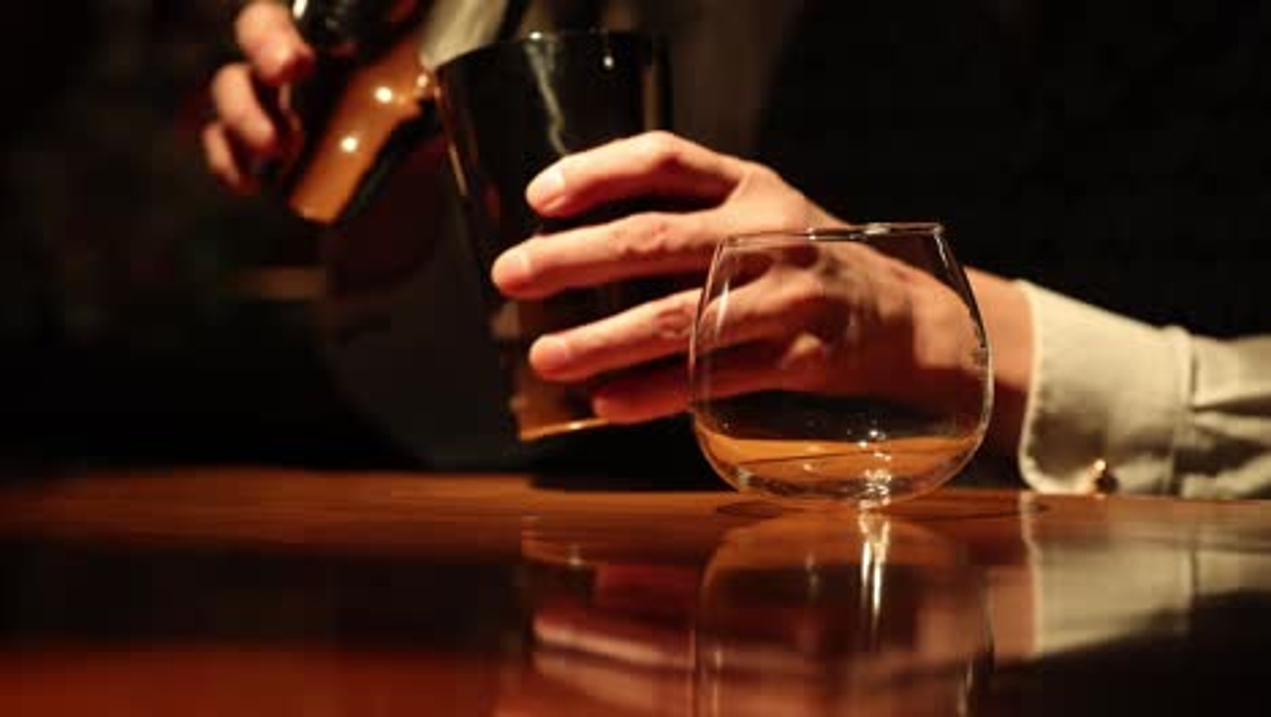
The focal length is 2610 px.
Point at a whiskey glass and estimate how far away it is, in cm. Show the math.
Pixel: (840, 365)
Edge pixels: (691, 376), (987, 354)
Apparent span = sqrt((987 - 691)**2 + (376 - 354)**2) = 297 px
True span ~ 9.0 cm
Distance from the camera = focal length * true span / apparent span = 2610 * 9.0 / 297 = 79.1 cm
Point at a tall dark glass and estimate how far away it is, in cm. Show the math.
Pixel: (528, 139)
Edge pixels: (528, 438), (555, 36)
Apparent span = sqrt((555 - 528)**2 + (438 - 36)**2) = 403 px
True span ~ 13.3 cm
Distance from the camera = focal length * true span / apparent span = 2610 * 13.3 / 403 = 86.1 cm
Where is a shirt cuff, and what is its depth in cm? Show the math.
Pixel: (1101, 397)
Edge pixels: (1082, 302), (1122, 490)
Apparent span = sqrt((1122 - 1082)**2 + (490 - 302)**2) = 192 px
True span ~ 7.5 cm
Distance from the camera = focal length * true span / apparent span = 2610 * 7.5 / 192 = 102.0 cm
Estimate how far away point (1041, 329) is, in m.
1.020
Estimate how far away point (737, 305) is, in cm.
79.1
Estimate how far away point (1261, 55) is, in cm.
135.5
